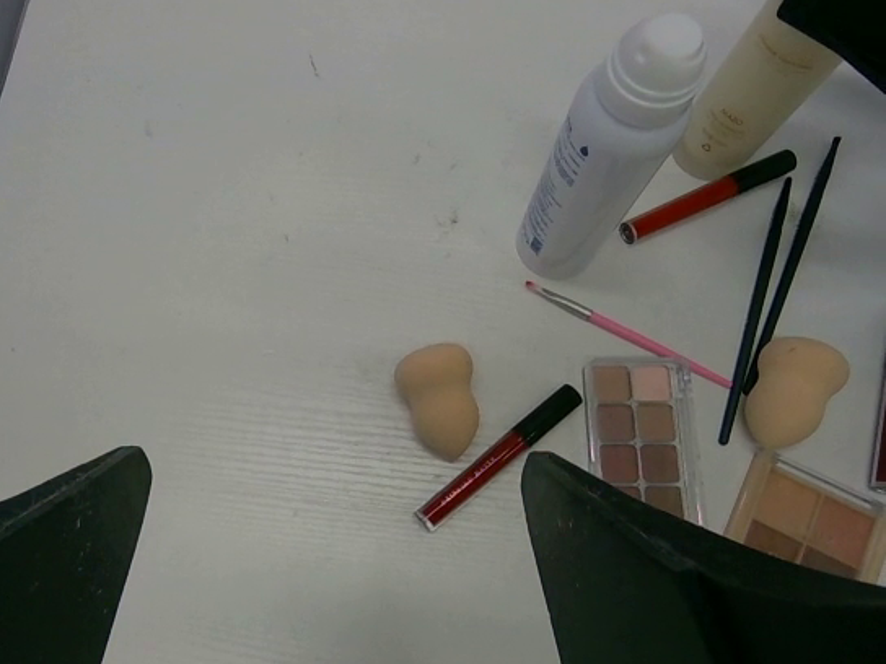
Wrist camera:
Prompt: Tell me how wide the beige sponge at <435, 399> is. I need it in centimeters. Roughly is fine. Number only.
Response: 3

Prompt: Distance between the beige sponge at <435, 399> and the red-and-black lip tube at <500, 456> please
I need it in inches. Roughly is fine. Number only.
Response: 2

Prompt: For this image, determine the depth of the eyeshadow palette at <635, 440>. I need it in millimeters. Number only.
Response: 323

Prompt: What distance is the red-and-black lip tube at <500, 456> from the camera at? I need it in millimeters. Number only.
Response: 317

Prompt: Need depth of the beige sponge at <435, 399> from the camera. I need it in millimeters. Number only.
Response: 308

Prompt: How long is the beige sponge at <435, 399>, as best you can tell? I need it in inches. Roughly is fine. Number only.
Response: 2

